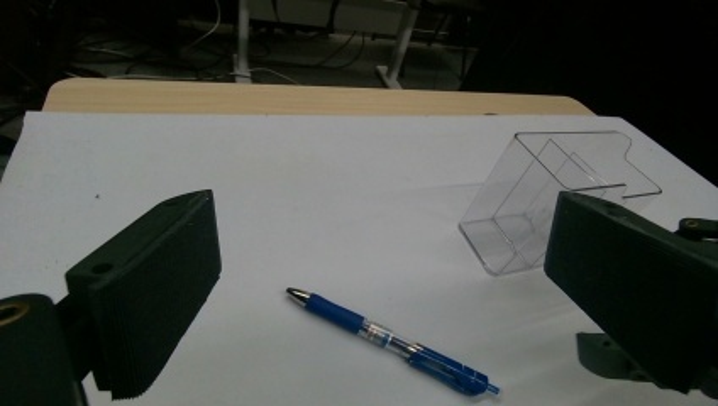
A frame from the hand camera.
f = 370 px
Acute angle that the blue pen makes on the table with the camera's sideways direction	22°
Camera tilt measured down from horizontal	43°
